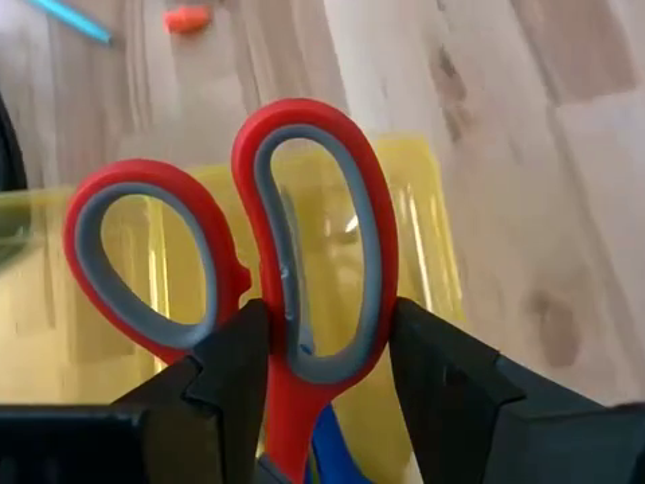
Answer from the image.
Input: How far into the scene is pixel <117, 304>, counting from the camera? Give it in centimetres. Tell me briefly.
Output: The range from the camera to pixel <117, 304> is 10 centimetres.
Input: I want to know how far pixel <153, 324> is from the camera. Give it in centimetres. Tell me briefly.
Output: From the lens, pixel <153, 324> is about 10 centimetres away.
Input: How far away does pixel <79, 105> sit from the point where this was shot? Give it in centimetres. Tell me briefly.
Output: From where the picture was taken, pixel <79, 105> is about 24 centimetres away.
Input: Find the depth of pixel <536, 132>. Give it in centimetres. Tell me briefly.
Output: Along the camera's viewing axis, pixel <536, 132> is 21 centimetres out.
